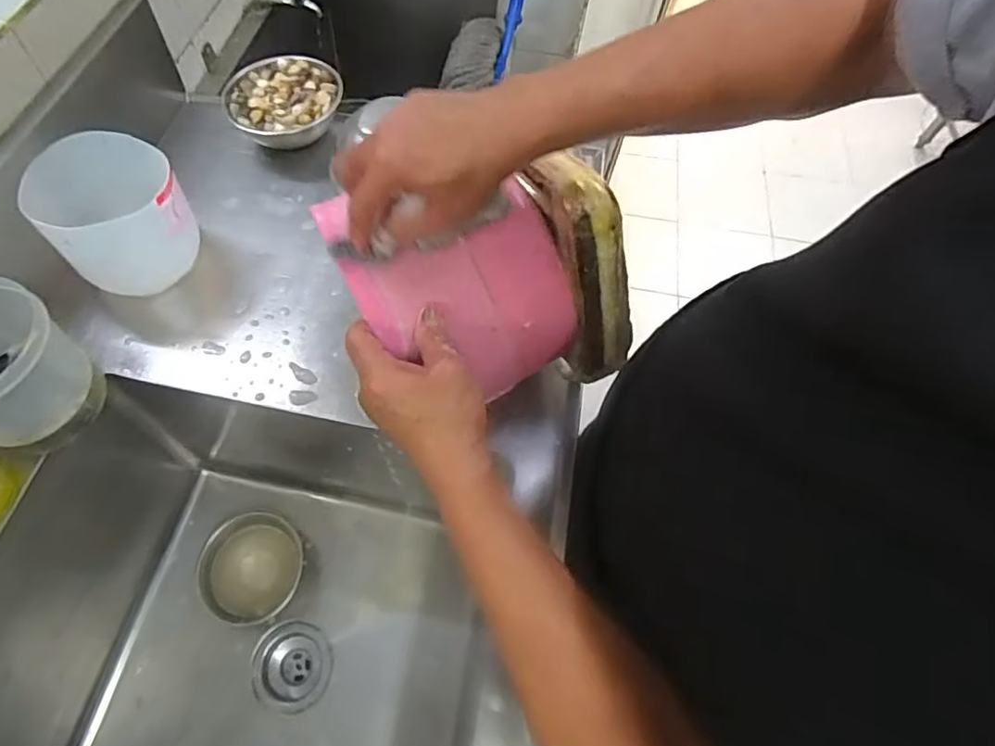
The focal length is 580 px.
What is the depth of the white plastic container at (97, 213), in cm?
71.5
